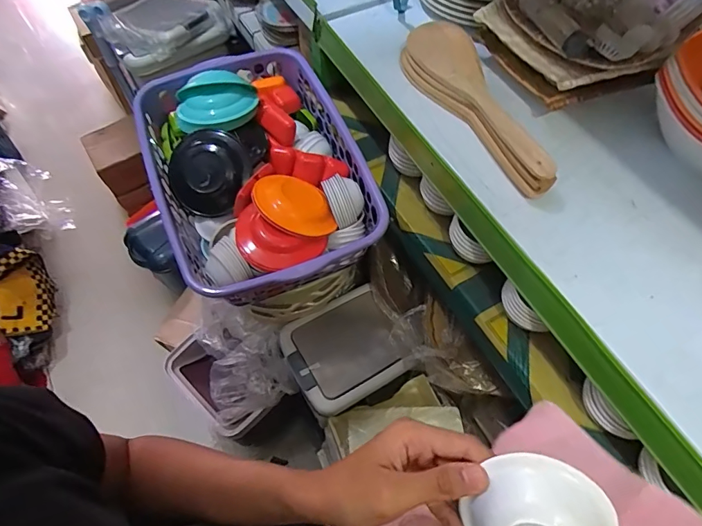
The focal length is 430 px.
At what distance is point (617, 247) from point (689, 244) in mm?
89

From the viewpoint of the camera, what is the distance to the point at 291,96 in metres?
0.765

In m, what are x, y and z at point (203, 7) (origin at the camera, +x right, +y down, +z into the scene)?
(-0.335, -0.578, 0.963)

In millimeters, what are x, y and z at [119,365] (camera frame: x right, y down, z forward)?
(-872, 385, 1601)

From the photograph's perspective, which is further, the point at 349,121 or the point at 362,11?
the point at 349,121

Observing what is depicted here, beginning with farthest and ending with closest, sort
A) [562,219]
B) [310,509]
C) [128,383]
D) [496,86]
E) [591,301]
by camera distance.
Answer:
[128,383] > [496,86] > [562,219] > [591,301] > [310,509]

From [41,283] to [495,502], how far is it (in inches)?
60.77

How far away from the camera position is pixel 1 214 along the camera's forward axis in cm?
141.2

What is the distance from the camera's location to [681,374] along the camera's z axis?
0.433 m

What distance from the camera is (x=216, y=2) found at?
0.956m

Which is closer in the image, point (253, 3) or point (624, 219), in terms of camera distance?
point (624, 219)

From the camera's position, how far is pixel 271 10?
0.877m

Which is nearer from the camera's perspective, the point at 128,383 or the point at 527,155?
the point at 527,155

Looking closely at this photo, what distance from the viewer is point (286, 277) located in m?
0.602

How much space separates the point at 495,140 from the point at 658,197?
23.2 centimetres

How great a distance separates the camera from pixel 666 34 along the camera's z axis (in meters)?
0.501

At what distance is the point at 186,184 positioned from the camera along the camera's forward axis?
2.273 feet

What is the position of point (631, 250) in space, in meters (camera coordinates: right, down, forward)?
(0.335, -0.015, 0.507)

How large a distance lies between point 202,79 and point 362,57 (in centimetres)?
28.4

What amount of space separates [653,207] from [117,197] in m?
1.637

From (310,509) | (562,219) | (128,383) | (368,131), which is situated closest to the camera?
(310,509)

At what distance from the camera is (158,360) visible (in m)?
1.615

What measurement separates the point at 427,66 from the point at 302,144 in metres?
0.251
